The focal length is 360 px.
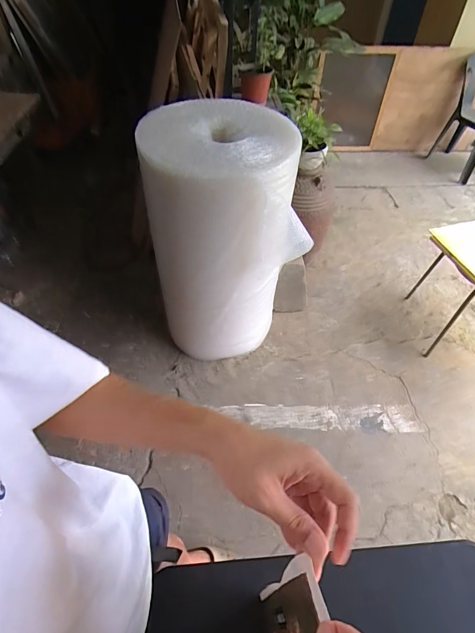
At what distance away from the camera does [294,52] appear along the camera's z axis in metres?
2.217

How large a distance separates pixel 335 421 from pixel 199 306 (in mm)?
758

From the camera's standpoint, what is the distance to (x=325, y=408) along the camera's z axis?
5.136ft

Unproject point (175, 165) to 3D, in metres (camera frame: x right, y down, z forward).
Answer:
(-0.176, -0.428, 1.012)

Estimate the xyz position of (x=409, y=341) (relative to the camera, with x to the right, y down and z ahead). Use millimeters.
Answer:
(880, 128, 1827)

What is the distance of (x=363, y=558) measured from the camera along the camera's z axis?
633 mm

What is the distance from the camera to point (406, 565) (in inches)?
24.71

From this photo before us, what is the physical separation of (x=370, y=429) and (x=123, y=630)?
52.28 inches

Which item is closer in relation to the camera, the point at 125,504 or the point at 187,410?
the point at 187,410

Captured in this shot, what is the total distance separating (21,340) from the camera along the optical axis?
29.6cm

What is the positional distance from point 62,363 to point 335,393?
4.756 ft

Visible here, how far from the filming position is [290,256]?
1.287m

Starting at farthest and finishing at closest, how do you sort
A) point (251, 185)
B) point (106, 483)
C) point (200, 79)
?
point (200, 79) > point (251, 185) > point (106, 483)

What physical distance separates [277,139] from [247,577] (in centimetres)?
119.6

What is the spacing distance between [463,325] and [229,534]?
1599 millimetres

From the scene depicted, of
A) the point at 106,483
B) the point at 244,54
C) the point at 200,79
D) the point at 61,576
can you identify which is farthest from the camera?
the point at 244,54

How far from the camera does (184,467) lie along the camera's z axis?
1356mm

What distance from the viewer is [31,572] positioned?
0.296m

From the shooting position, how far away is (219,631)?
56.3 centimetres

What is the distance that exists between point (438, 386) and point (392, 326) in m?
0.373

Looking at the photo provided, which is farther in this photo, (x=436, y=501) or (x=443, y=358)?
(x=443, y=358)

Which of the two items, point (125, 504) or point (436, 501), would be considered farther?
point (436, 501)

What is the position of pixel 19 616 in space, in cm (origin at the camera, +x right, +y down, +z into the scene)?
(-16.7, 23.0, 27.3)
